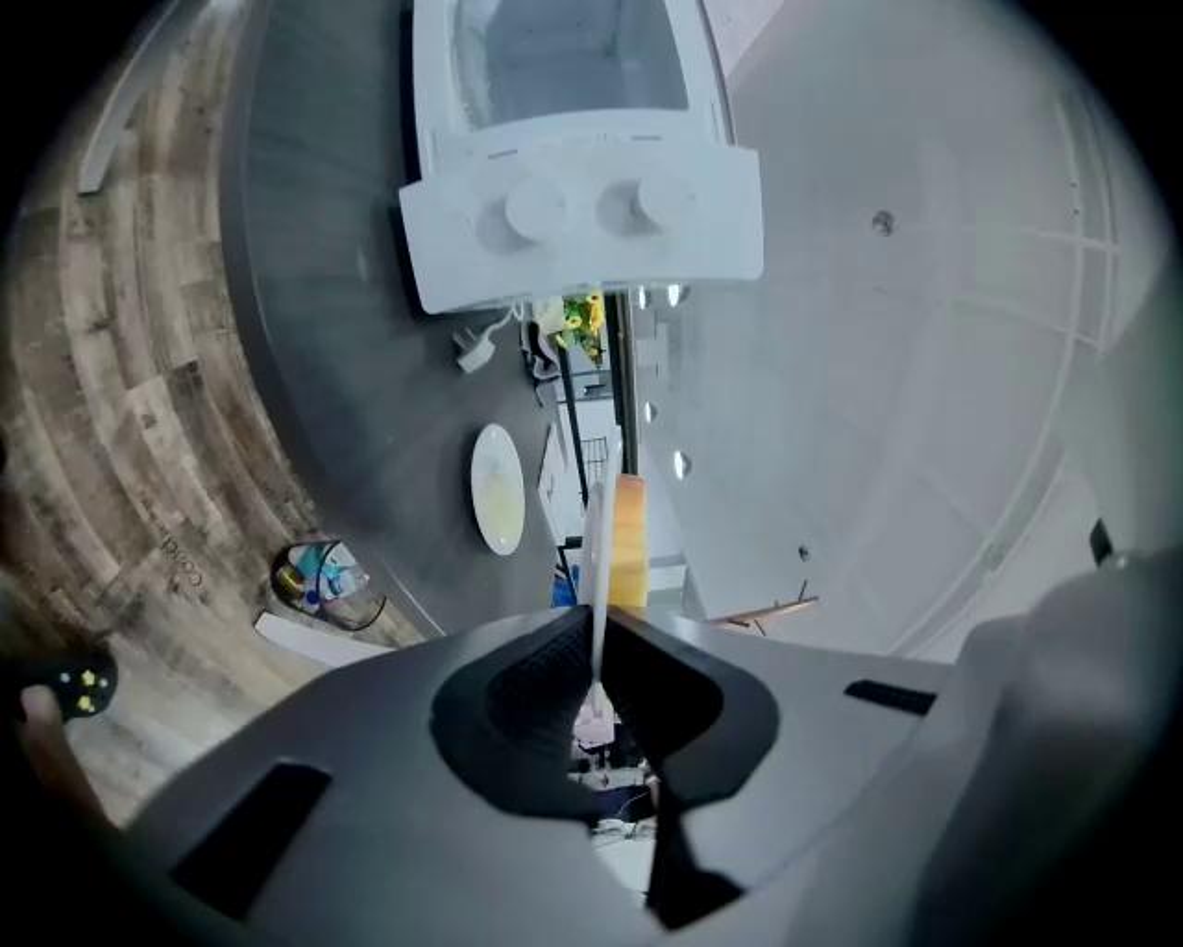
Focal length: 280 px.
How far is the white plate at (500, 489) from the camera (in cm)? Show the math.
Real size: about 15.1 cm
Opposite edges: (498, 426), (498, 553)
Size in the image = 553 - 426 = 127 px
Distance from the camera = focal length * real size / size in the image = 280 * 15.1 / 127 = 33.3 cm
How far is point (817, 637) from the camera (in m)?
2.848
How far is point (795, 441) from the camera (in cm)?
322.8
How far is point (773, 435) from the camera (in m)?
3.652
